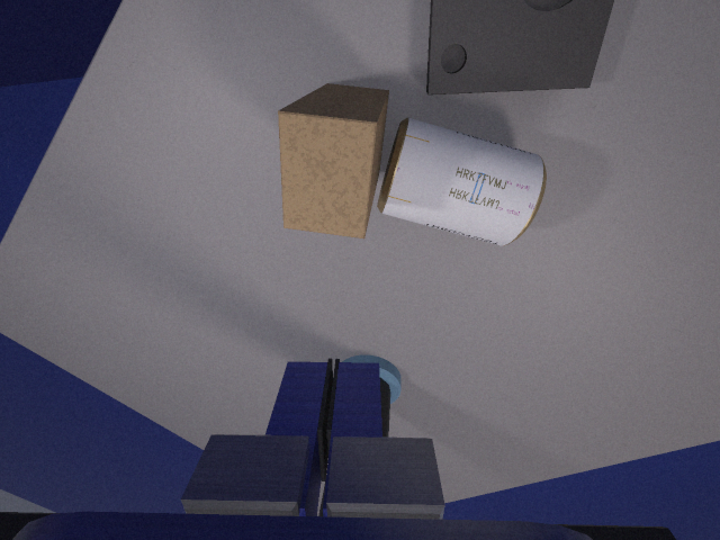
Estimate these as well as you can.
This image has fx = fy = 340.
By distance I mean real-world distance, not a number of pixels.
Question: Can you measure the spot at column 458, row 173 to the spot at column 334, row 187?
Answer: 9.5 cm

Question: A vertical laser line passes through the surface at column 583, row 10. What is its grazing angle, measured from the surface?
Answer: 90 deg

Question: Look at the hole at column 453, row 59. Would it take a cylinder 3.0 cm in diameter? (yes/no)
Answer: no

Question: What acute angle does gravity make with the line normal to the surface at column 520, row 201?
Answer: 18 deg

